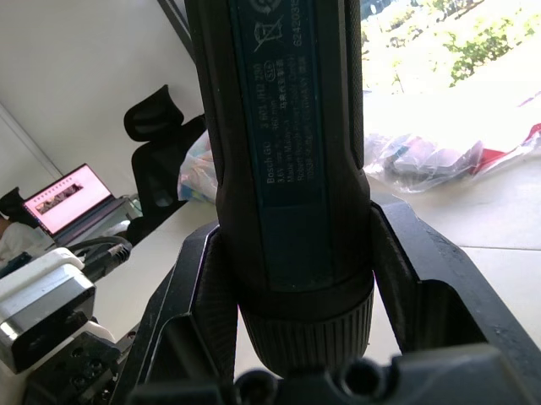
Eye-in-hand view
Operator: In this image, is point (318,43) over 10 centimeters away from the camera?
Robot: No.
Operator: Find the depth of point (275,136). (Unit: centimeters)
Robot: Point (275,136) sits 6.5 centimeters from the camera.
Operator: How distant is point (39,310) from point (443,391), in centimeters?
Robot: Straight-line distance, point (443,391) to point (39,310): 15.1 centimeters.
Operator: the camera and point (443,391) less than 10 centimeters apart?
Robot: Yes.
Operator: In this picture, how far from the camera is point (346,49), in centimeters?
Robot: The camera sees point (346,49) at a depth of 6.4 centimeters.
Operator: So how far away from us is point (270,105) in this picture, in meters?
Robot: The estimated depth of point (270,105) from the camera is 0.064 meters.
